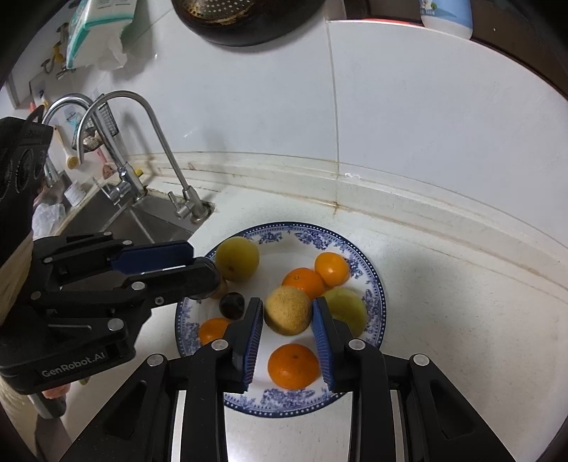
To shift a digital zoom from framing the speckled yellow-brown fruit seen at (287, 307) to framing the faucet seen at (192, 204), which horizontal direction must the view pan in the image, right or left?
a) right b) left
b) left
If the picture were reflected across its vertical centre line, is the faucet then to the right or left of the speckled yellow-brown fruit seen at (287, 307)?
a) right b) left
a) right
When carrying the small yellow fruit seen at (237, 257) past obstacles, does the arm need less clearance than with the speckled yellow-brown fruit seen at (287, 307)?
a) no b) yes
a) no
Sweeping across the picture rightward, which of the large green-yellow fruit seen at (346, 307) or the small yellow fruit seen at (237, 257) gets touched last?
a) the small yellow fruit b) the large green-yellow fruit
b) the large green-yellow fruit
